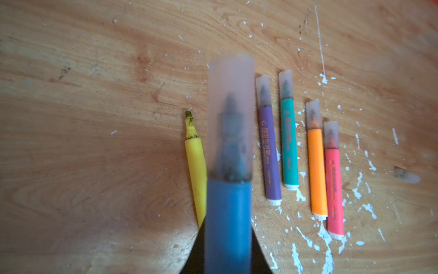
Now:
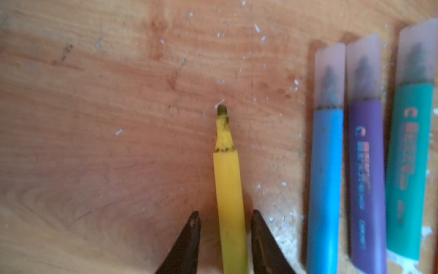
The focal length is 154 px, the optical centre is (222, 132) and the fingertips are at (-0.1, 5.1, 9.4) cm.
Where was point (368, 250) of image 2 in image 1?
[272, 186]
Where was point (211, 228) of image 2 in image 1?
[189, 193]
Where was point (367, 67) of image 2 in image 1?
[265, 90]
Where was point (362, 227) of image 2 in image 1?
[268, 174]
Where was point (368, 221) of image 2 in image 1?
[271, 170]
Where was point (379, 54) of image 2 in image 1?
[270, 84]
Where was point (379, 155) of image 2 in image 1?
[273, 134]
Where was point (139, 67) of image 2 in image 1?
[129, 85]
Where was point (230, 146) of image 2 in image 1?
[193, 135]
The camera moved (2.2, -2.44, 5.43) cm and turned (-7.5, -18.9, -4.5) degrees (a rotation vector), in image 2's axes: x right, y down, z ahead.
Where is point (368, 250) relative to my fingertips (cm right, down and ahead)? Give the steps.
In image 1: (272, 186)
Lens distortion: small
With the camera's turn undone = (272, 186) rotated by (7.5, 18.9, 4.5) degrees = (329, 178)
Parallax in y = 178 − 250 = -72 px
Pixels from centre = 178 − 132 = 46 px
Depth = (focal length × move down − pixels from centre × move ahead) / parallax = (154 × (-2.44) − 46 × 5.43) / (-72) = (-375.76 − 249.78) / (-72) = -625.54 / (-72) = 8.7 cm
Right of the camera ≈ 8.2 cm
Down from the camera ≈ 6.3 cm
Offset = (right, down, depth) − fingertips = (8.2, 6.3, 8.7) − (-0.1, 5.1, 9.4) = (8.3, 1.2, -0.7) cm
Is that point where the fingertips would close? no
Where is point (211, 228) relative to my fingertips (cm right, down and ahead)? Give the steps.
In image 1: (189, 193)
Lens distortion: small
With the camera's turn undone = (189, 193) rotated by (7.5, 18.9, 4.5) degrees = (237, 169)
Parallax in y = 169 − 228 = -59 px
Pixels from centre = 169 − 132 = 37 px
Depth = (focal length × move down − pixels from centre × move ahead) / parallax = (154 × (-2.44) − 37 × 5.43) / (-59) = (-375.76 − 200.91) / (-59) = -576.67 / (-59) = 9.8 cm
Right of the camera ≈ -0.7 cm
Down from the camera ≈ 5.7 cm
Offset = (right, down, depth) − fingertips = (-0.7, 5.7, 9.8) − (-0.1, 5.1, 9.4) = (-0.6, 0.6, 0.4) cm
Is that point where the fingertips would close? yes
